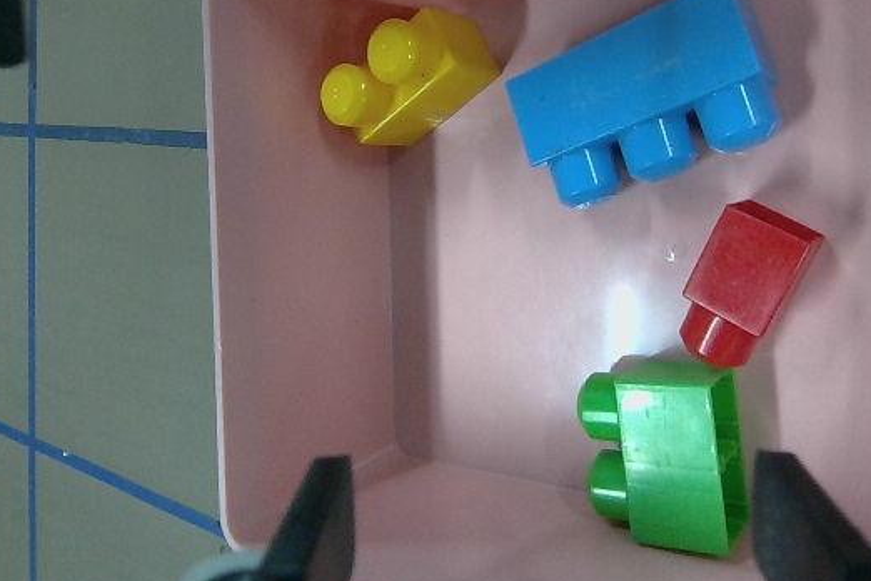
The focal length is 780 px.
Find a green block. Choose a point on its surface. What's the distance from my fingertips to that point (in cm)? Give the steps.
Where the fingertips would meet: pixel (549, 481), depth ≈ 16.0 cm
Green block: pixel (673, 481), depth ≈ 28.6 cm
Ahead = object depth - fingertip depth = 28.6 - 16.0 = 12.6 cm
Right of the fingertips ≈ 5.5 cm
Down from the fingertips ≈ 4.5 cm
Distance = √(ahead² + right² + down²) = √(12.6² + 5.5² + 4.5²) = 14.5 cm
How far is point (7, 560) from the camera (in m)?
0.627
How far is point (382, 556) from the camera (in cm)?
29.9
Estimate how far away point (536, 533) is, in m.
0.313
